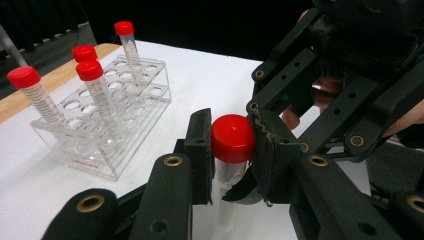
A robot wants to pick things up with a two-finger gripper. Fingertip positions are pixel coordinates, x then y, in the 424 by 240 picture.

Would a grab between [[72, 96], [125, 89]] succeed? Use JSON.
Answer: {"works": true}

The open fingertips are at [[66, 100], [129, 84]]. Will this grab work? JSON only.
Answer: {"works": true}

